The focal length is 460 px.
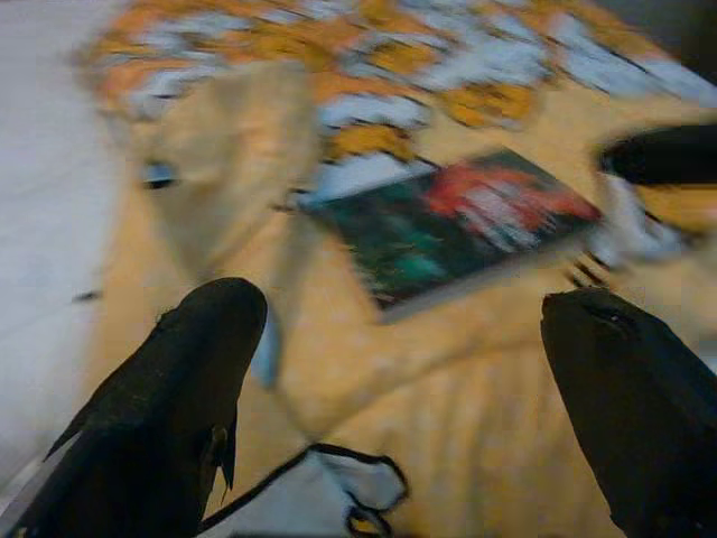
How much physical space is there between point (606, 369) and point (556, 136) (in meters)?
0.457

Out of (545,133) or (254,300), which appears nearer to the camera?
(254,300)

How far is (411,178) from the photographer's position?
43.7cm

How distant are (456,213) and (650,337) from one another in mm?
331

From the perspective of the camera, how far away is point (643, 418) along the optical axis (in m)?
0.068

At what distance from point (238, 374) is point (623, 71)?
0.675 metres

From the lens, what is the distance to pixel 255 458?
0.274 metres

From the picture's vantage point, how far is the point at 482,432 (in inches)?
11.96

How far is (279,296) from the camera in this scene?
0.335 meters

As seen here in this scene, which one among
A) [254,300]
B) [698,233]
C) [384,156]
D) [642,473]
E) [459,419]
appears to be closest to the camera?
[642,473]

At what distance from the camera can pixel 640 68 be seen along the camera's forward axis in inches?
23.52

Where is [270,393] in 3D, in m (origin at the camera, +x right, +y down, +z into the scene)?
(-0.059, 0.077, 0.284)

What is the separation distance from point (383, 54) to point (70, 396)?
58.9 cm

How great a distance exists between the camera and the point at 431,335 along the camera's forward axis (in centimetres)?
32.5

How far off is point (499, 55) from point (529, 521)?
1.890 ft

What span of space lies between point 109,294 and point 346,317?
0.156m

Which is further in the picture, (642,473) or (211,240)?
(211,240)

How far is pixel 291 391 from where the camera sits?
12.08 inches

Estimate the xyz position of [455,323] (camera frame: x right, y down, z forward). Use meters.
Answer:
(0.065, 0.038, 0.330)

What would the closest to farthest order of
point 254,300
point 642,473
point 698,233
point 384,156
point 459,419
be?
1. point 642,473
2. point 254,300
3. point 459,419
4. point 698,233
5. point 384,156

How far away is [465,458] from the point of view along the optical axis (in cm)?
30.3

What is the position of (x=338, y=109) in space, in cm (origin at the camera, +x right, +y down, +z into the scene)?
(-3.1, -18.9, 53.4)

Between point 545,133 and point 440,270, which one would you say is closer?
point 440,270
